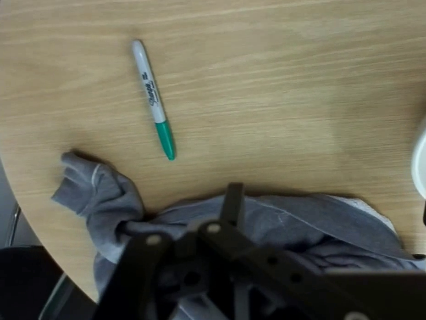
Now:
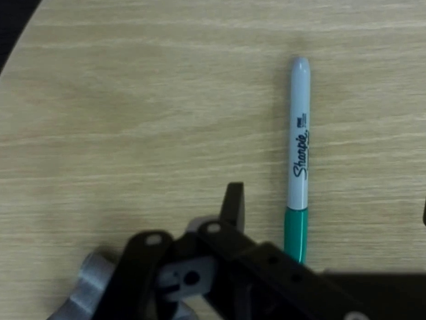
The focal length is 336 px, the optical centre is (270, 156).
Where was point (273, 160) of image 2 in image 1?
[143, 96]
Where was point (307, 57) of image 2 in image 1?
[140, 39]
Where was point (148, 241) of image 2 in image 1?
on the gripper
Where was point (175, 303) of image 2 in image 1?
on the gripper
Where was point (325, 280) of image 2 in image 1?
on the gripper
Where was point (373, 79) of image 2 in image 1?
[179, 48]
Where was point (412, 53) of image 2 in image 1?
[195, 32]
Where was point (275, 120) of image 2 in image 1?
[136, 74]
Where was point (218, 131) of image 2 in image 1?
[109, 83]
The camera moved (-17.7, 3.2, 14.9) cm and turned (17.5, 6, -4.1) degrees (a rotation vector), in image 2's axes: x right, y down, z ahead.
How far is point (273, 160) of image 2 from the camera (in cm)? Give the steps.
In image 1: (143, 96)
Lens distortion: small
Corrected for the turn = (143, 96) rotated by (-17.5, -6, 4.1) degrees = (104, 189)
Disparity in x = 104 - 273 = -169 px
Pixels from centre = 104 - 270 = -166 px
Depth = (focal length * move right - pixels from centre * move ahead) / disparity = (336 * (-17.7) - (-166) * 14.9) / (-169) = (-5947.2 - (-2473.4)) / (-169) = -3473.8 / (-169) = 20.6 cm
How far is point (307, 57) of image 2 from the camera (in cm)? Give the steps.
In image 1: (140, 39)
Lens distortion: small
Corrected for the turn = (140, 39) rotated by (-17.5, -6, 4.1) degrees = (112, 133)
Disparity in x = 112 - 307 = -195 px
Pixels from centre = 112 - 270 = -158 px
Depth = (focal length * move right - pixels from centre * move ahead) / disparity = (336 * (-17.7) - (-158) * 14.9) / (-195) = (-5947.2 - (-2354.2)) / (-195) = -3593 / (-195) = 18.4 cm
